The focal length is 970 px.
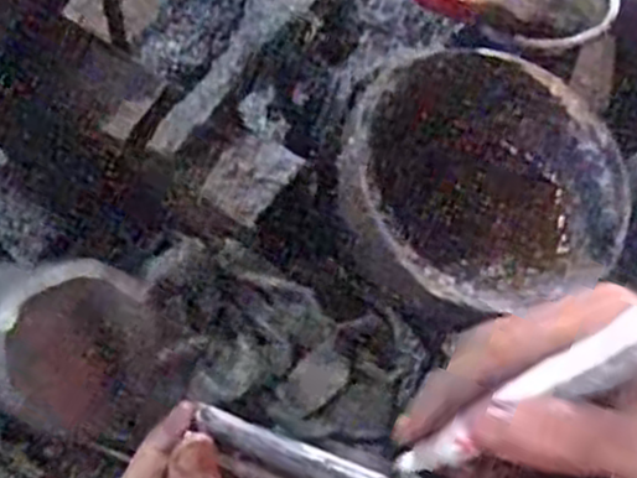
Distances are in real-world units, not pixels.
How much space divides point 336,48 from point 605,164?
0.133 metres

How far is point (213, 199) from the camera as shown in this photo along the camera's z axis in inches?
16.03

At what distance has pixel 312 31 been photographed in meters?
0.429

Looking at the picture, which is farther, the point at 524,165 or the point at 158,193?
the point at 524,165

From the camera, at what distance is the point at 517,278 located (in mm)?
442

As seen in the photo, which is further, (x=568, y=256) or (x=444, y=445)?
(x=568, y=256)

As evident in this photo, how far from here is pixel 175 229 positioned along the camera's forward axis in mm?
411

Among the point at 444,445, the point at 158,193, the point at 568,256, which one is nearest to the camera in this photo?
the point at 444,445

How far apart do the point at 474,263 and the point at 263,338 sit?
0.105m

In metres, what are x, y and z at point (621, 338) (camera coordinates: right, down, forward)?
(0.095, 0.031, 0.308)

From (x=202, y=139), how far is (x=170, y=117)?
0.65 inches

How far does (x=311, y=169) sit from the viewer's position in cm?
41.8

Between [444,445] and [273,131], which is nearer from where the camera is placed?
[444,445]

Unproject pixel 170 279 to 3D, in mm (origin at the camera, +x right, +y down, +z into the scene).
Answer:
(-63, 17, 411)

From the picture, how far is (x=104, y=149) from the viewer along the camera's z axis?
0.397 metres

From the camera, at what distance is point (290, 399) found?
41.5cm

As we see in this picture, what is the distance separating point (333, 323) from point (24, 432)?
0.484ft

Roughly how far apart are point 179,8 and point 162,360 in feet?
0.806

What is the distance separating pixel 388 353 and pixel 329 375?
2.7 cm

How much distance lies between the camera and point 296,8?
427mm

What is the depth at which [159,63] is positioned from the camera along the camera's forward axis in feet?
1.798

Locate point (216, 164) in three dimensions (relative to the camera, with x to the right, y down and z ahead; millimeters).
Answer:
(-43, -32, 408)

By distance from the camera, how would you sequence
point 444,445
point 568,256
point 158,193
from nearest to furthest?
point 444,445 → point 158,193 → point 568,256
